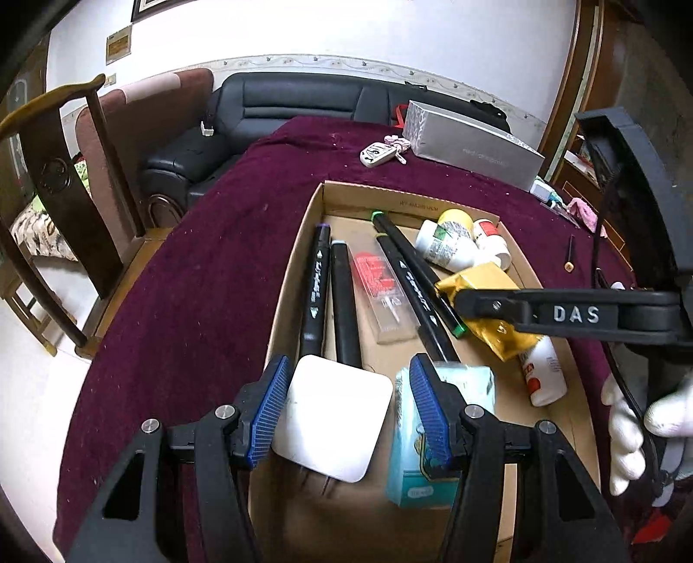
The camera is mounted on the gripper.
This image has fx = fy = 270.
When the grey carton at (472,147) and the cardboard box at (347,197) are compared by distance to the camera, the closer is the cardboard box.
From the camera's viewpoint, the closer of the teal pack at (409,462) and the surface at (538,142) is the teal pack at (409,462).
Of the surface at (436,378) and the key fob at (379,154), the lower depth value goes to the surface at (436,378).
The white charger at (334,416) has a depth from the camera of 10.3 centimeters.
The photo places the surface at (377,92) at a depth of 112.0 centimeters.
